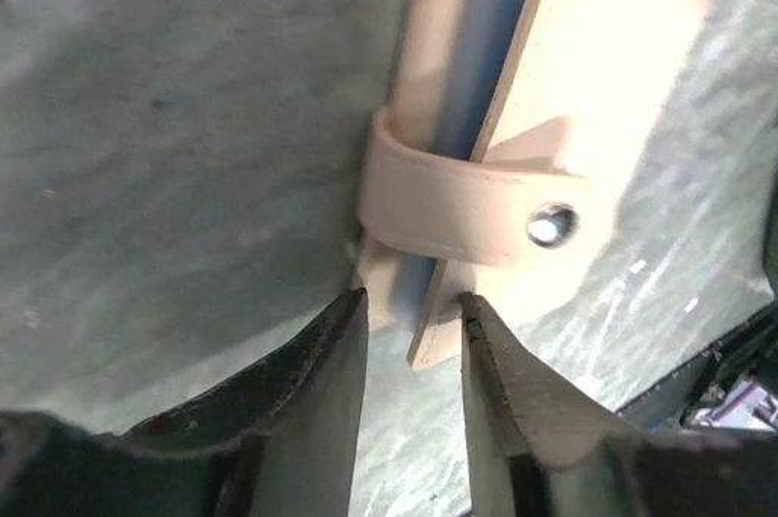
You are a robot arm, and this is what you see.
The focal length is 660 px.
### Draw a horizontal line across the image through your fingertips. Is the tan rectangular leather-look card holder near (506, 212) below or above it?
In the image, the tan rectangular leather-look card holder near (506, 212) is above the fingertips.

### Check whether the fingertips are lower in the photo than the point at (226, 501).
No.

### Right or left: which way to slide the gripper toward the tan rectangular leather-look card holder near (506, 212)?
My answer: right.

